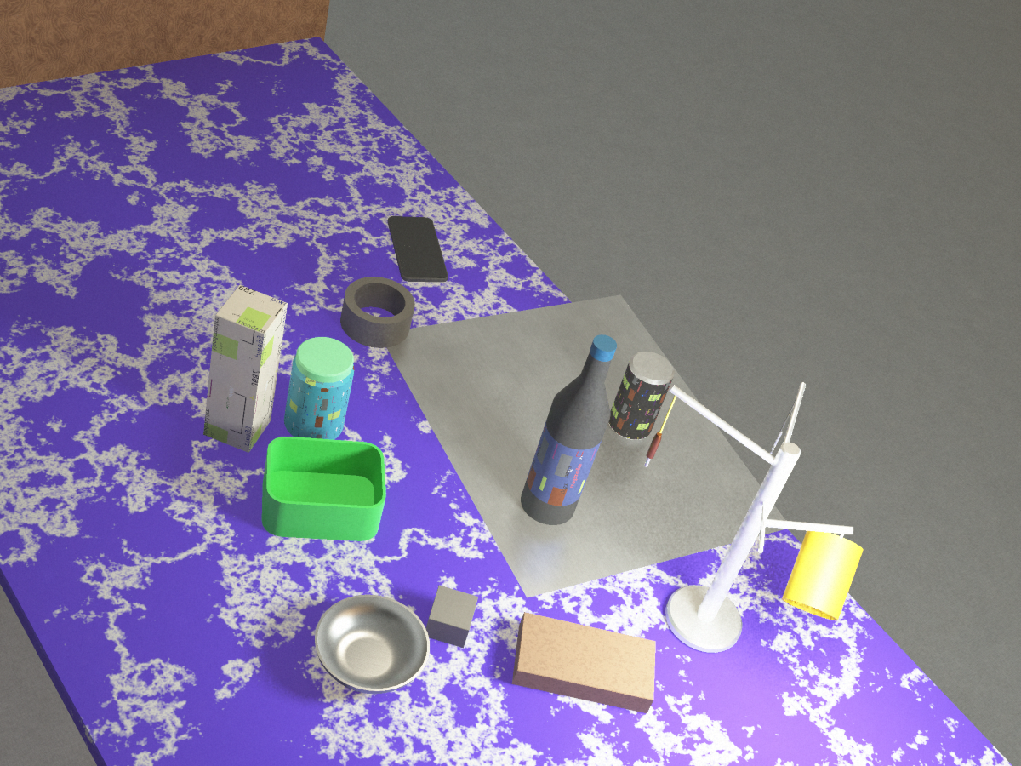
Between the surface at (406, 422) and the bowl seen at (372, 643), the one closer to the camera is the bowl seen at (372, 643).
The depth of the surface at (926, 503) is 3.35 m.
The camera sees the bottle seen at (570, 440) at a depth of 1.78 m.
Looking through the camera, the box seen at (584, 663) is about 1.70 m away.
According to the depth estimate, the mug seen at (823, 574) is 1.66 m from the camera.
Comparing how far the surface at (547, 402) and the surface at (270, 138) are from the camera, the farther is the surface at (270, 138).
